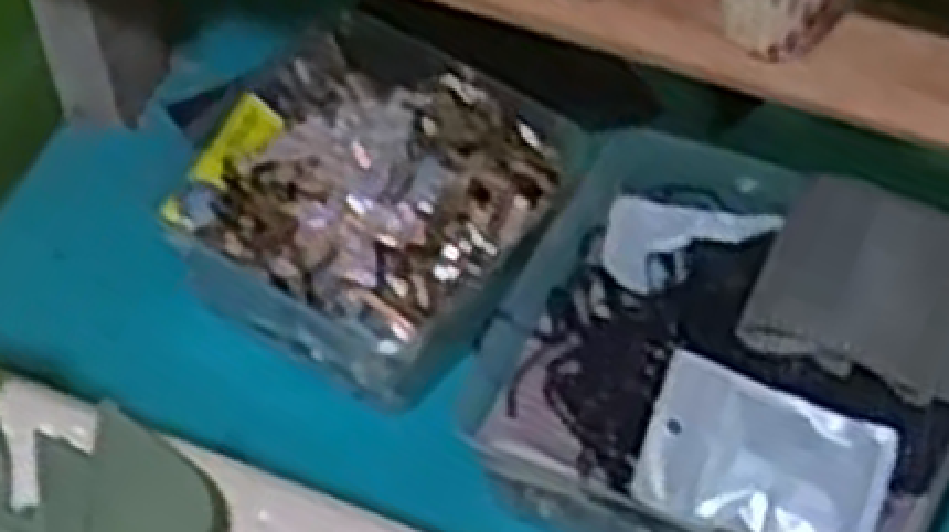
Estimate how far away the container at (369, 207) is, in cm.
82.5
